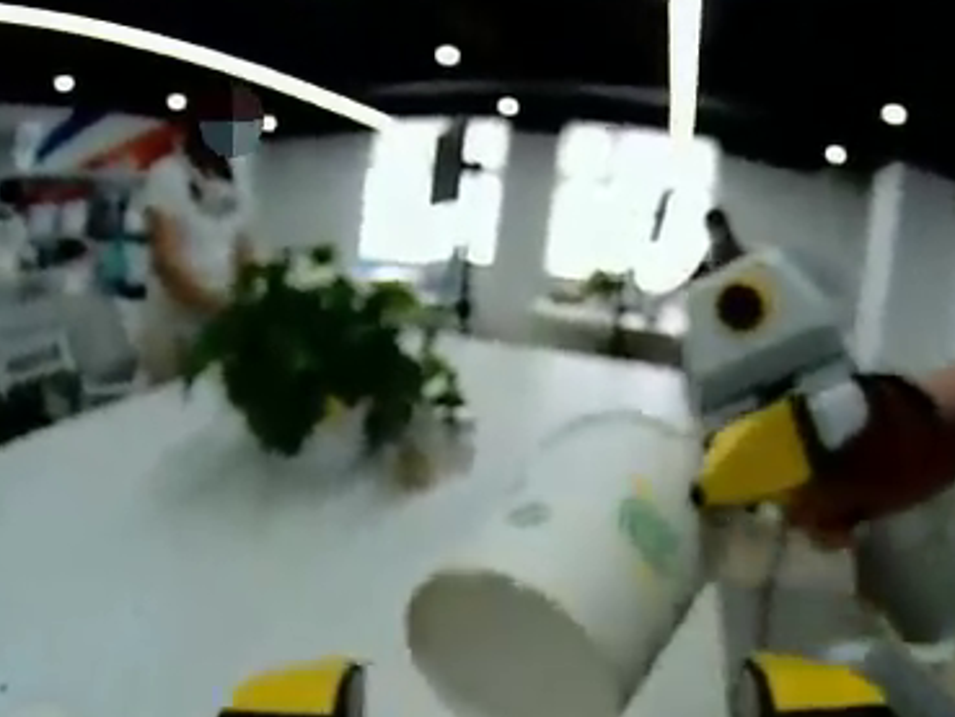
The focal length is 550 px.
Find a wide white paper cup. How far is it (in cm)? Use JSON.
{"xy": [547, 617], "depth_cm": 10.1}
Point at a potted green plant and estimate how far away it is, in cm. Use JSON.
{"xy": [311, 345], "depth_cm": 64.6}
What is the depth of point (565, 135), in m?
4.99
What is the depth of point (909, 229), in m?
3.85
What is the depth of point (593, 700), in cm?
10.3
